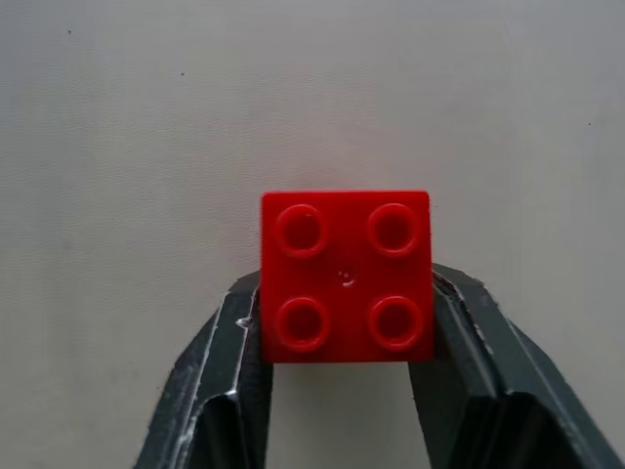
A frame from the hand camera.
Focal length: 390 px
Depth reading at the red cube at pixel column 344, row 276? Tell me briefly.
From the lens, the red cube at pixel column 344, row 276 is about 2.9 in away.
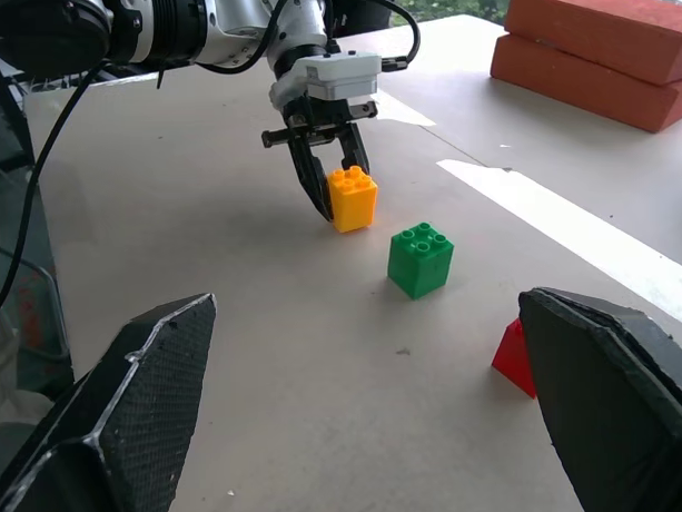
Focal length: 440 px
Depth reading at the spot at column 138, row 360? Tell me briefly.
From the lens, the spot at column 138, row 360 is about 2.6 in away.
